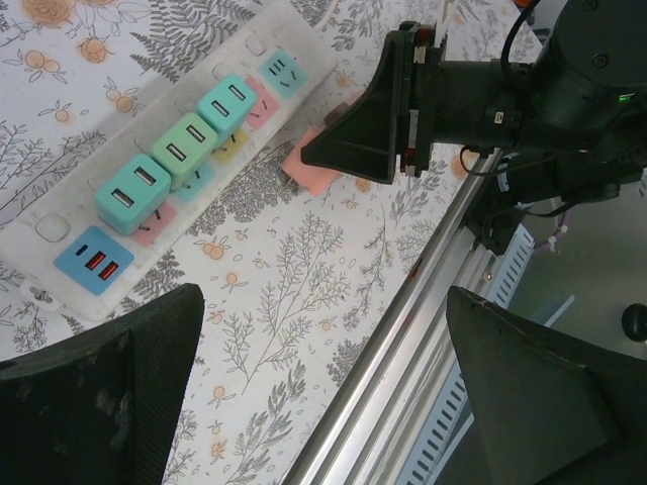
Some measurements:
Which way, and how far, should the hand shift sideways to be centered on the teal plug at pixel (137,189)?
(A) right 10.7 cm (B) left 10.7 cm
B
Which way, and how far, should the hand shift sideways to be centered on the power strip at pixel (51,226)?
(A) right 16.9 cm (B) left 16.9 cm
B
What is the remaining forward travel for the fingers to reach the power strip at pixel (51,226)?
(A) 4.5 cm (B) 8.1 cm
B
